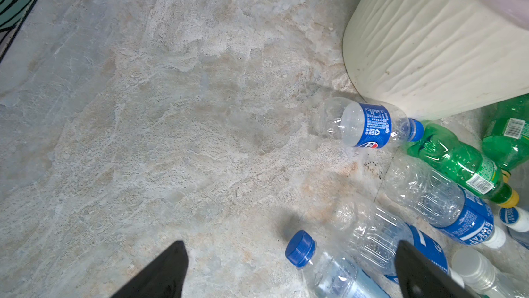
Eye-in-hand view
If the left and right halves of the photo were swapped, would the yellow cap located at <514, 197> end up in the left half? yes
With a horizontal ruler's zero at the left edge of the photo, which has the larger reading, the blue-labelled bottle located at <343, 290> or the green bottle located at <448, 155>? the green bottle
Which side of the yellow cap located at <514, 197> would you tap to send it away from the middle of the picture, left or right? left
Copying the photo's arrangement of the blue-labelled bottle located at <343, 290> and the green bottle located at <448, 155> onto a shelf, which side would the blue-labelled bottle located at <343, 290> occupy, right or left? left
